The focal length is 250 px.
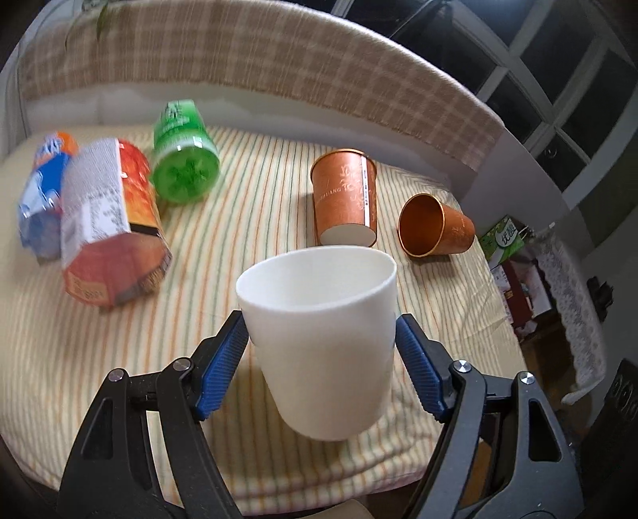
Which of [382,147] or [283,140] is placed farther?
[382,147]

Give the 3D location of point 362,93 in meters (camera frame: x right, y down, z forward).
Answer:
(0.060, -0.224, 0.289)

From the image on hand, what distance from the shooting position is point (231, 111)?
291 millimetres

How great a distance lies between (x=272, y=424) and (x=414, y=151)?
44.1 centimetres

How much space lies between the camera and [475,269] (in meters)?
0.316

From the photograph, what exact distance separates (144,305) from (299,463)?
15.5 cm

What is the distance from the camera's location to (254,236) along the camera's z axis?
0.695 ft

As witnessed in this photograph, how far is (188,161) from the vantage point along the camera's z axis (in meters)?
0.172

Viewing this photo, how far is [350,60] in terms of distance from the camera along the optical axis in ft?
0.808

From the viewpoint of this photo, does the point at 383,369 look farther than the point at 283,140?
No

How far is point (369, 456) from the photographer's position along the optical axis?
0.436 feet

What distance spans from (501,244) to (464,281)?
478mm

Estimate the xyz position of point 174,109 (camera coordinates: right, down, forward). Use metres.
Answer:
(-0.153, -0.150, 0.192)

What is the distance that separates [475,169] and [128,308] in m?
0.558

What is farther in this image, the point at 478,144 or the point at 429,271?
the point at 478,144

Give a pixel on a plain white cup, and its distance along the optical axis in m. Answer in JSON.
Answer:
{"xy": [323, 339], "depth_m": 0.081}

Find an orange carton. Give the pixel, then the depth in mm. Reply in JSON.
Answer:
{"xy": [111, 223], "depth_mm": 91}

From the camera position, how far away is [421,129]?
1.137 ft

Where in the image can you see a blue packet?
(41, 199)

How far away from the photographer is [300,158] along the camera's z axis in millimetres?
308

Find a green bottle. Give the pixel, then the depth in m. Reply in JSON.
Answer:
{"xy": [184, 163], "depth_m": 0.169}
